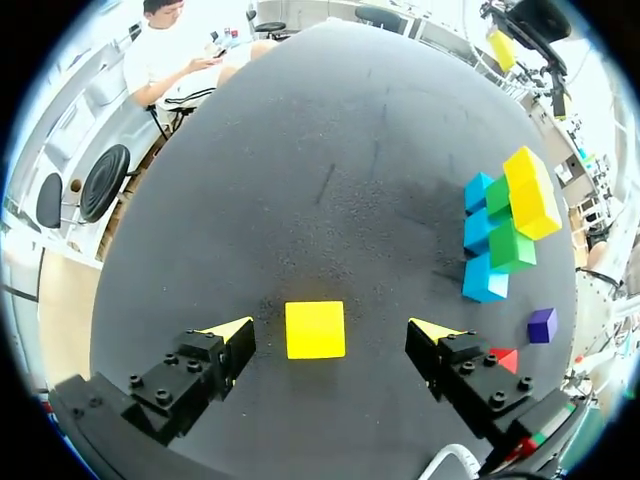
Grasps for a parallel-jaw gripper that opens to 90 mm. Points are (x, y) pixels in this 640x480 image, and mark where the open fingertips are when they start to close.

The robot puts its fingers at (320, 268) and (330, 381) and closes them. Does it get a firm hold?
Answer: Yes

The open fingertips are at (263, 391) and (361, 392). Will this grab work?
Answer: No

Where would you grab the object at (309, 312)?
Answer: [[271, 326], [355, 325]]

